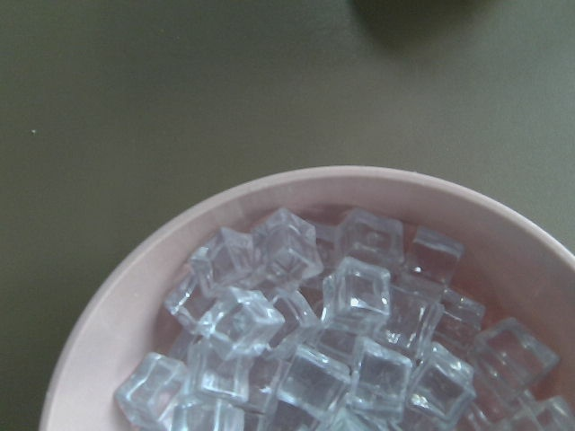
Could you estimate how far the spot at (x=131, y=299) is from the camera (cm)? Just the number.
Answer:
15.0
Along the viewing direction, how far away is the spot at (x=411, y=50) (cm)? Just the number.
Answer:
23.1
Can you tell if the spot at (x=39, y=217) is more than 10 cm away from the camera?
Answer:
Yes.
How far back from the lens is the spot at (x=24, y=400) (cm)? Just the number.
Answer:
23.4
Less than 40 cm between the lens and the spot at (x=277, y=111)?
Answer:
Yes.
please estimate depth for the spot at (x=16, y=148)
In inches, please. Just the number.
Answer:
9.4
